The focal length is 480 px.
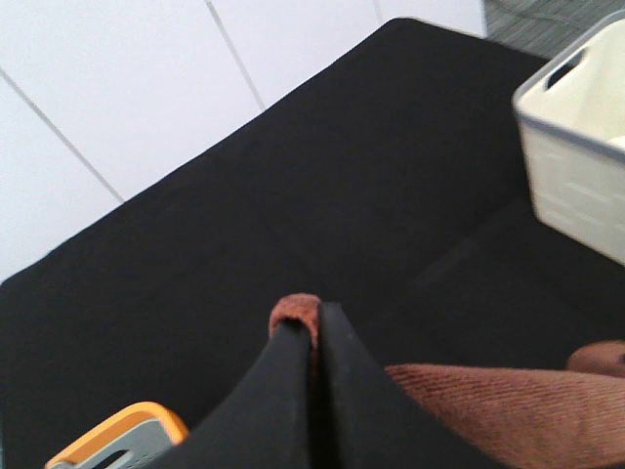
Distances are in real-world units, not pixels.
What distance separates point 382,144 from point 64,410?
28.40 inches

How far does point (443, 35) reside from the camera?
3.697 ft

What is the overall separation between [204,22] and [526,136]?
0.72 m

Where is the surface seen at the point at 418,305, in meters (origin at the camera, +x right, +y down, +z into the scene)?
(0.154, 0.131, 0.689)

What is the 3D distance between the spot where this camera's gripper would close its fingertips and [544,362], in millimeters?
560

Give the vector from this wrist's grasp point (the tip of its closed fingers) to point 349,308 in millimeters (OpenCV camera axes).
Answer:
(58, 111, 604)

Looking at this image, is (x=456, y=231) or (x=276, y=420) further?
(x=456, y=231)

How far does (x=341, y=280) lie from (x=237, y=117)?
1.894 feet

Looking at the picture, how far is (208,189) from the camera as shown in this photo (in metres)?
1.04

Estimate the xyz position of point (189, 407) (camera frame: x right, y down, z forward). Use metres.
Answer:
(-0.175, 0.283, 0.706)

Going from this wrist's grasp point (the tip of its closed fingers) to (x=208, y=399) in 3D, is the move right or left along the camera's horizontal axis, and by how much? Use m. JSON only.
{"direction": "left", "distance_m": 0.148}

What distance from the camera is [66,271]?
40.23 inches

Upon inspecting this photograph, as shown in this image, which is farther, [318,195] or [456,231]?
[318,195]

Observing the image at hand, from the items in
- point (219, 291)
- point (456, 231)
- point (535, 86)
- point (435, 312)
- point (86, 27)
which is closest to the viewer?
point (535, 86)

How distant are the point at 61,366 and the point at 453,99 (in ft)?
2.89

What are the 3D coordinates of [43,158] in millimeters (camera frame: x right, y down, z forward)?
(-545, -111, 993)

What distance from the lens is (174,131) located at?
110.6 centimetres

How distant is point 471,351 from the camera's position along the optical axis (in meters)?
0.62

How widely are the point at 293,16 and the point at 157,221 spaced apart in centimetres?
56.6

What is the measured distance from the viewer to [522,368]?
1.922 feet

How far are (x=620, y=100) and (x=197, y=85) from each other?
80.8 centimetres

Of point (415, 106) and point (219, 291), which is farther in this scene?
point (415, 106)

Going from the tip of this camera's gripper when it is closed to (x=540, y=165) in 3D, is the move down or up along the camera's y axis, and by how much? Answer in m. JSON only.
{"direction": "up", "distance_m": 0.092}

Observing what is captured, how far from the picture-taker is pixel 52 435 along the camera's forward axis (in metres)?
0.76

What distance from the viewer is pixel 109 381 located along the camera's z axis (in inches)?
31.11

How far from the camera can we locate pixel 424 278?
2.339ft

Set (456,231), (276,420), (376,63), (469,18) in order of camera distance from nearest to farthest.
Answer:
(276,420)
(456,231)
(376,63)
(469,18)
